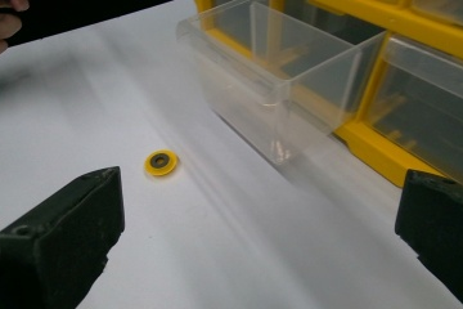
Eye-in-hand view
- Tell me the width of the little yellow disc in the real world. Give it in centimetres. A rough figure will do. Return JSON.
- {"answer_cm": 3}
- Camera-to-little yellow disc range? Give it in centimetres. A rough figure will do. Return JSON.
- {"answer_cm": 25}
